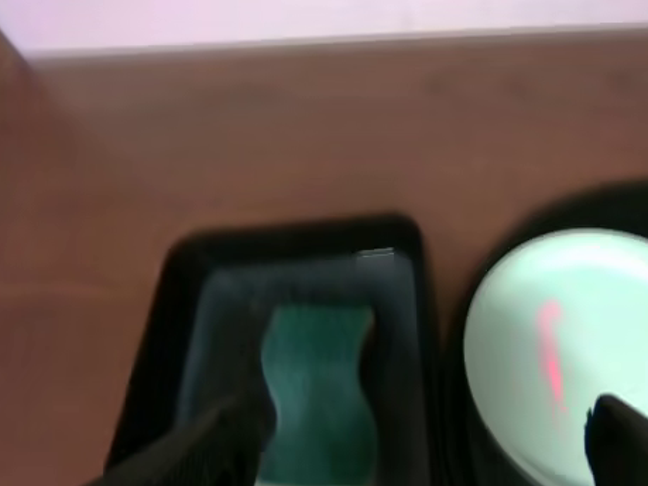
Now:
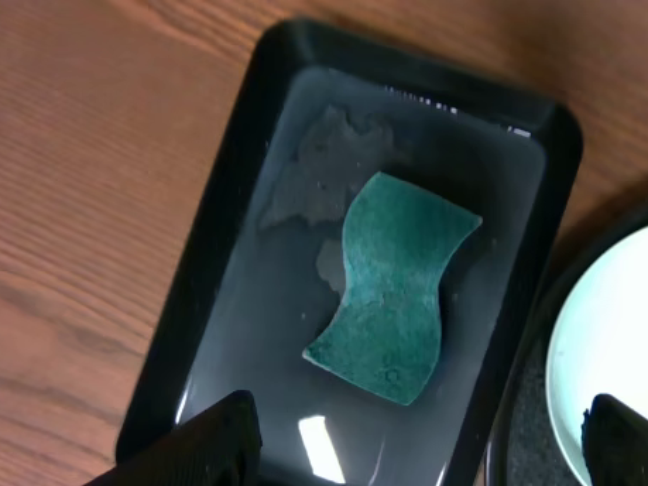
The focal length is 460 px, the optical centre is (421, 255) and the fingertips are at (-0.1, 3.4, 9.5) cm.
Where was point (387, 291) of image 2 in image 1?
[310, 395]
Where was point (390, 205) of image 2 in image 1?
[293, 328]
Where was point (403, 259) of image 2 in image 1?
[315, 363]
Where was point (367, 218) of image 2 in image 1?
[277, 344]
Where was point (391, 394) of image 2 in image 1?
[346, 482]
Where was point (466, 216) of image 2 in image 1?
[358, 312]
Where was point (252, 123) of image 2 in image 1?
[171, 319]
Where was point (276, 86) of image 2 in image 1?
[189, 292]
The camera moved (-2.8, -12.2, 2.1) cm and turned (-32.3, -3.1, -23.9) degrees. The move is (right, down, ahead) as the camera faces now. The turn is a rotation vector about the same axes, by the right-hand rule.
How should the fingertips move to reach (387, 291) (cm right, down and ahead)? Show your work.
Match in image 1: (310, 395)
Lens distortion: small
Corrected for the turn = (310, 395) rotated by (32.3, 3.1, 23.9) degrees = (342, 83)
Disparity in y = 83 - 291 = -208 px
Pixels from centre = 83 - 255 = -172 px
Depth = (focal length * move down - pixels from centre * move ahead) / disparity = (460 * (-12.2) - (-172) * 2.1) / (-208) = (-5612 - (-361.2)) / (-208) = -5250.8 / (-208) = 25.2 cm
Right of the camera = (x - centre x) * depth / focal length = (387 - 421) * 25.2 / 460 = -1.9 cm
Down from the camera = (y - centre y) * depth / focal length = (291 - 255) * 25.2 / 460 = 2.0 cm
From the fingertips = (right, down, depth) - fingertips = (-1.9, 2.0, 25.2) - (-0.1, 3.4, 9.5) = (-1.8, -1.4, 15.7) cm
If I closed now, would that point be between the fingertips? no
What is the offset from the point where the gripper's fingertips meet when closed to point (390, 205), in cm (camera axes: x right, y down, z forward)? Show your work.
Match in image 1: (293, 328)
Lens distortion: small
Corrected for the turn = (293, 328) rotated by (32.3, 3.1, 23.9) degrees = (345, 4)
Disparity in y = 4 - 205 = -201 px
Pixels from centre = 4 - 255 = -251 px
Depth = (focal length * move down - pixels from centre * move ahead) / disparity = (460 * (-12.2) - (-251) * 2.1) / (-201) = (-5612 - (-527.1)) / (-201) = -5084.9 / (-201) = 25.3 cm
Right of the camera = (x - centre x) * depth / focal length = (390 - 421) * 25.3 / 460 = -1.7 cm
Down from the camera = (y - centre y) * depth / focal length = (205 - 255) * 25.3 / 460 = -2.8 cm
From the fingertips = (right, down, depth) - fingertips = (-1.7, -2.8, 25.3) - (-0.1, 3.4, 9.5) = (-1.6, -6.2, 15.8) cm
If I closed now, would that point be between the fingertips? no
